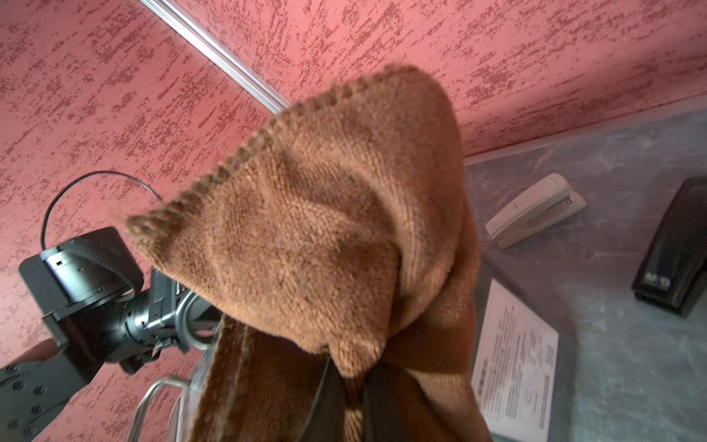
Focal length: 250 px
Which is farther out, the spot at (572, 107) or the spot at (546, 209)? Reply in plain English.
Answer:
Of the spot at (572, 107) and the spot at (546, 209), the more remote from the camera is the spot at (572, 107).
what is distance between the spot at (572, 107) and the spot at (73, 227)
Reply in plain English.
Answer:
In the real scene, the spot at (572, 107) and the spot at (73, 227) are separated by 33 inches, point to point.
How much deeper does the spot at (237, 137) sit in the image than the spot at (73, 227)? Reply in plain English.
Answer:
In this image, the spot at (237, 137) is behind the spot at (73, 227) by roughly 6 inches.
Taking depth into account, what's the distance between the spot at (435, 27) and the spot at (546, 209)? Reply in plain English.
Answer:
Going straight from the spot at (435, 27) to the spot at (546, 209) covers 10 inches.
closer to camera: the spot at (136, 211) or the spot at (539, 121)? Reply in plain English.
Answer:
Of the spot at (136, 211) and the spot at (539, 121), the lower depth value goes to the spot at (539, 121).
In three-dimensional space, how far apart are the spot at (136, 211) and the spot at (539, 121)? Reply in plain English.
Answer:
The segment joining the spot at (136, 211) and the spot at (539, 121) has a length of 29 inches.
